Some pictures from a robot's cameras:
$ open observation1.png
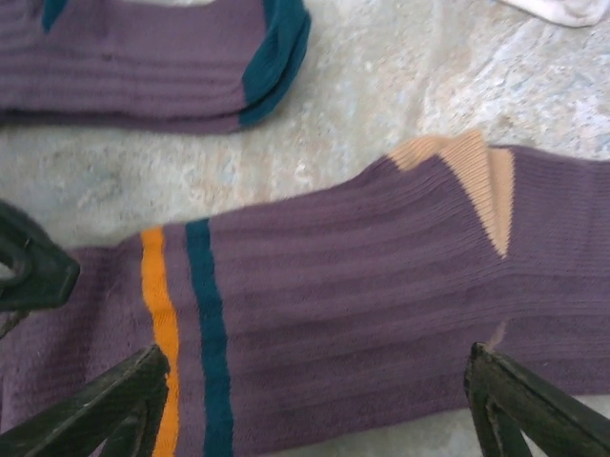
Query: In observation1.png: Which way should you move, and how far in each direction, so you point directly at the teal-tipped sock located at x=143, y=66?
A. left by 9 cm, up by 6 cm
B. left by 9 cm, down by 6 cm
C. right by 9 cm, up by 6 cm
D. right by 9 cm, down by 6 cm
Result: A. left by 9 cm, up by 6 cm
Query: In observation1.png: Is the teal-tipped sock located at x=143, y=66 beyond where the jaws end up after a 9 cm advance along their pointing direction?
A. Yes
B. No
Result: A. Yes
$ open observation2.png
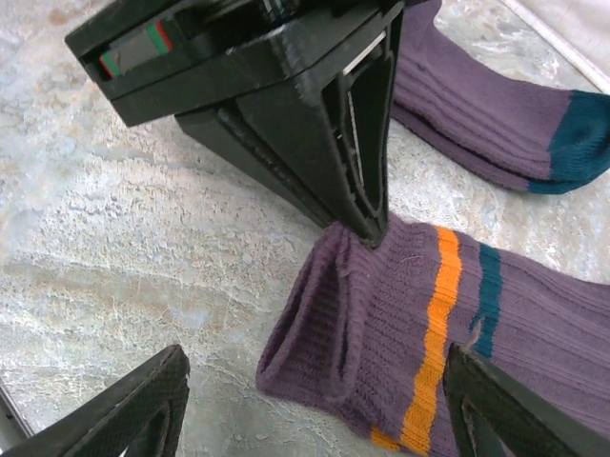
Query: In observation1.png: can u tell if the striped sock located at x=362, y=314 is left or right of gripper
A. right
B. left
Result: A. right
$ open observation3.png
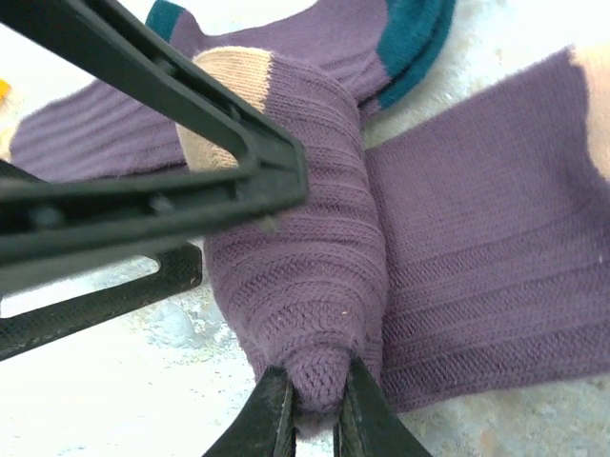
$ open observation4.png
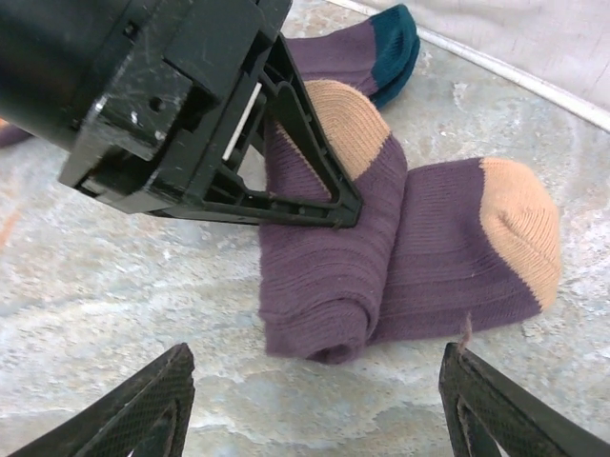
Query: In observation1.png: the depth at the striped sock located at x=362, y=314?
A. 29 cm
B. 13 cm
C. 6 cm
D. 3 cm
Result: B. 13 cm
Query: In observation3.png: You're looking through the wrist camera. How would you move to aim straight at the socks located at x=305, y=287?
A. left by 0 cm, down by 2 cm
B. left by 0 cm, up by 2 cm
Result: B. left by 0 cm, up by 2 cm
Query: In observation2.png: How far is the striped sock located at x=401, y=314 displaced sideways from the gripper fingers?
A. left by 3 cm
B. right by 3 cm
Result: B. right by 3 cm
